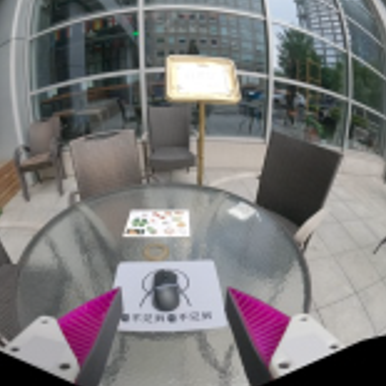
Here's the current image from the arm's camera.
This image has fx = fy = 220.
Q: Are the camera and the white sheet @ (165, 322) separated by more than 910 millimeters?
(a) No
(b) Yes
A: a
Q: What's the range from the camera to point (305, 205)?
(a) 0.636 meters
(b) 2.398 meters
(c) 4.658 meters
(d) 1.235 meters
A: d
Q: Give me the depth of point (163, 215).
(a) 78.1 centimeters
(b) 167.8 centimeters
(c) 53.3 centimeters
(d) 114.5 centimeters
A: a
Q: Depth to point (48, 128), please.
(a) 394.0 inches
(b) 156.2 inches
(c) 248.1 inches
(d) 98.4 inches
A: d
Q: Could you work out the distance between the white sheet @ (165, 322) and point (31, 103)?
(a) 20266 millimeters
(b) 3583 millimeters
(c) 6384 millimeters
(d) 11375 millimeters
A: b
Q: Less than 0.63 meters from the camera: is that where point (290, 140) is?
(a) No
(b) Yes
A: a
